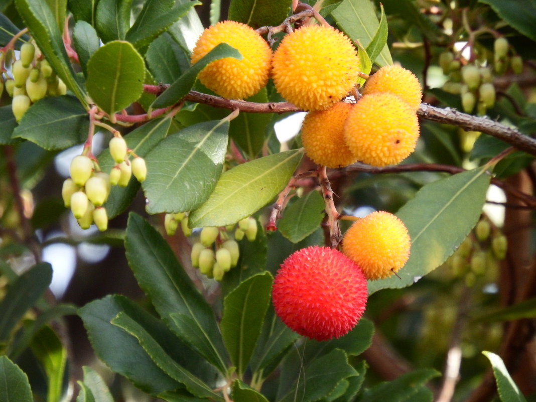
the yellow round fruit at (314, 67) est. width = 1.9 cm
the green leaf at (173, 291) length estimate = 5.0 cm
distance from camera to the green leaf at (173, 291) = 26.3 cm
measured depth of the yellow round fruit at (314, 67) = 20.6 cm
